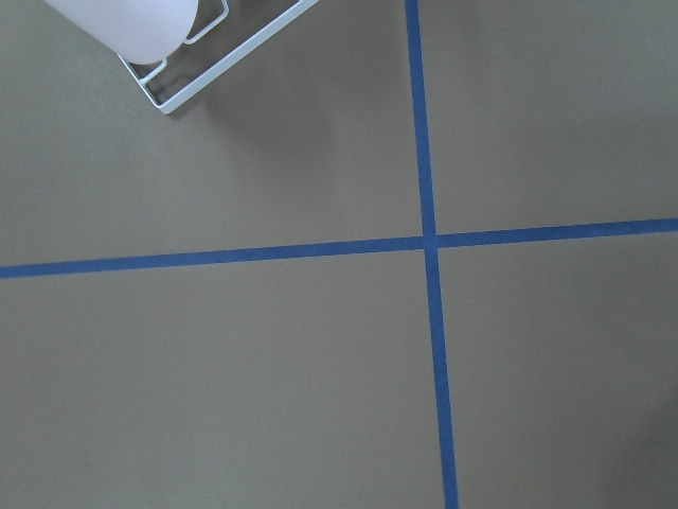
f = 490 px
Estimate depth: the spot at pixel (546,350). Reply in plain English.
Along the camera's viewing axis, the spot at pixel (546,350) is 36.0cm out.
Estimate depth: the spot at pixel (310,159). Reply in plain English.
Along the camera's viewing axis, the spot at pixel (310,159) is 38.8cm out.
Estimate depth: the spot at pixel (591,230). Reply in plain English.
Along the camera's viewing axis, the spot at pixel (591,230) is 36.2cm out.
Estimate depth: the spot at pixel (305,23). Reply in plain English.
Along the camera's viewing axis, the spot at pixel (305,23) is 39.5cm out.
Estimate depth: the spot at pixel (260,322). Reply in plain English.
Along the camera's viewing axis, the spot at pixel (260,322) is 38.4cm out.
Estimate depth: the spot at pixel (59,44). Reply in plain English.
Along the camera's viewing axis, the spot at pixel (59,44) is 41.7cm out.
